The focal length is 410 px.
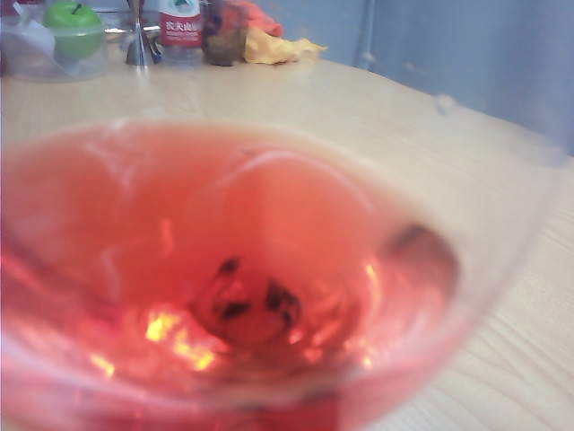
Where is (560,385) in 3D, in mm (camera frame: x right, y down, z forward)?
(131, 84, 199)

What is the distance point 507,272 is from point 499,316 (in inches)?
2.00

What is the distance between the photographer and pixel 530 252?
11.96 inches

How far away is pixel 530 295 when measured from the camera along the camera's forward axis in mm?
259

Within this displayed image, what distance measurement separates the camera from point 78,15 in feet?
2.298

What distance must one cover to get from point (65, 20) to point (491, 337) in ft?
2.569

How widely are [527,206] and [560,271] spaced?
103 mm

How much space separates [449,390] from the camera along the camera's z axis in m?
0.194

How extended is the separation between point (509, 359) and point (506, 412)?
0.035 metres

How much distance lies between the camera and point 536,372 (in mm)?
206

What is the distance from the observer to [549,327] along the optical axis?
23.5 centimetres

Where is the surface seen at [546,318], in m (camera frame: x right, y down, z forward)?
(0.150, 0.061, 0.241)

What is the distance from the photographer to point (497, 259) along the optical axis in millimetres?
293

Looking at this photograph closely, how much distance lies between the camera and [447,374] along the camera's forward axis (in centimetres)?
20.2

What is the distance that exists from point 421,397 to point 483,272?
0.402 ft

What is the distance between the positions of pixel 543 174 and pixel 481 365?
12.47 inches

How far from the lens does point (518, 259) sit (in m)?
0.294

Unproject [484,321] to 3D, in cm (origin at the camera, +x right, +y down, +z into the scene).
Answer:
(11.1, 6.2, 23.5)
